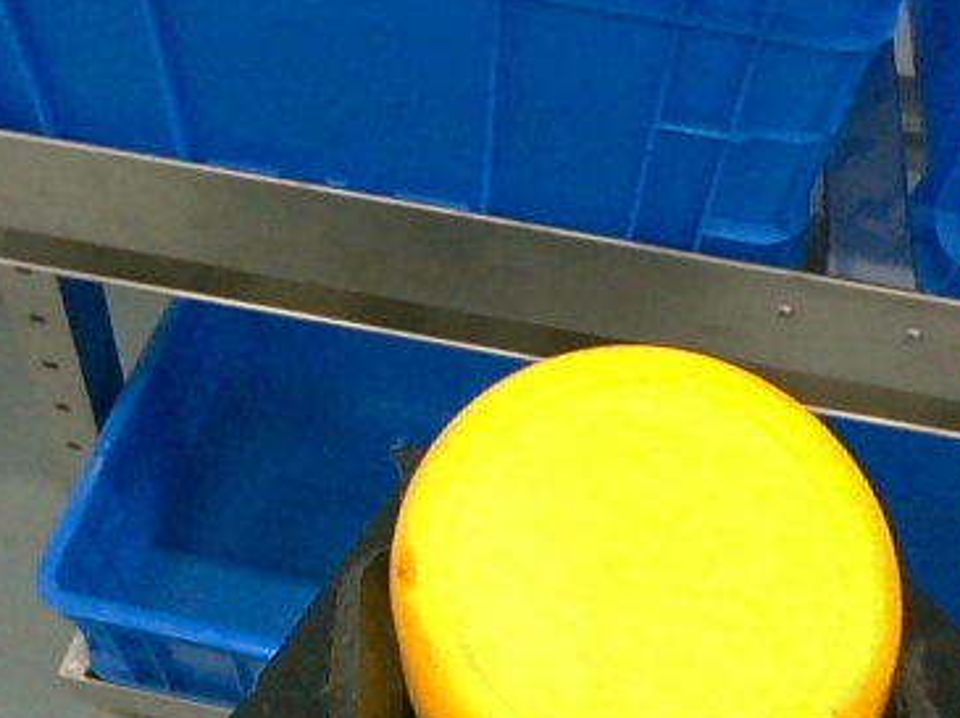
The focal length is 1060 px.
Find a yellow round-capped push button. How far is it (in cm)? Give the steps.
Location: (645, 582)
Edges: (395, 611), (900, 611)
Apparent size = 900 - 395 = 505 px
True size ~ 3.5 cm
Depth = focal length * true size / apparent size = 1060 * 3.5 / 505 = 7.3 cm
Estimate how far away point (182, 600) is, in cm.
86.9
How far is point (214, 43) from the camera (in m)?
0.41
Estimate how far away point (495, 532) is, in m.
0.08
